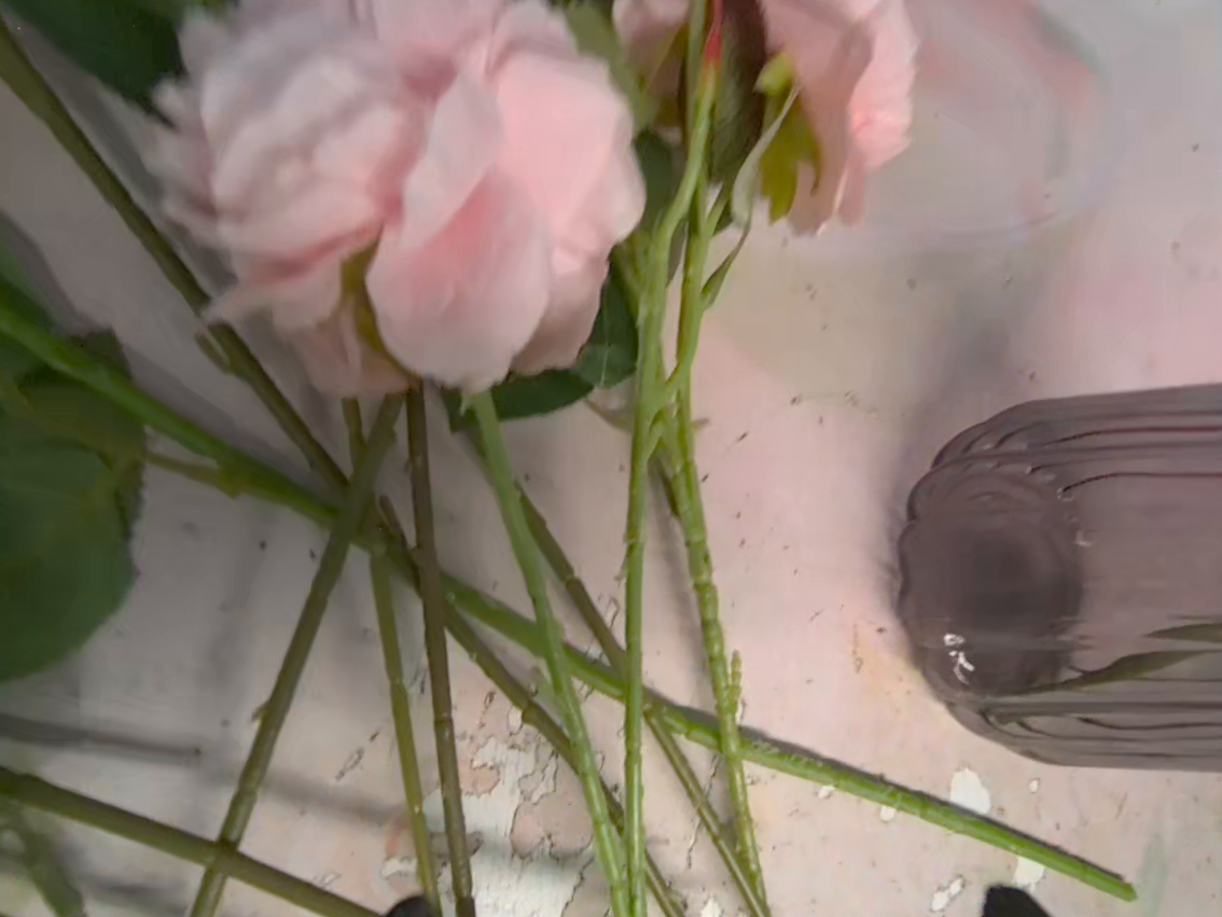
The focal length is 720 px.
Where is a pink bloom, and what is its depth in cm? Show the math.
Position in the image: (392, 155)
Opposite edges: (179, 222), (624, 102)
Span in the image = √((624 − 179)² + (222 − 102)²) = 461 px
Real span ≈ 7.0 cm
Distance = focal length × real span / span in the image = 720 × 7.0 / 461 = 10.9 cm
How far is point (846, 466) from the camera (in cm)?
22.1
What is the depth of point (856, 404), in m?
0.225
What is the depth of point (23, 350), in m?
0.134
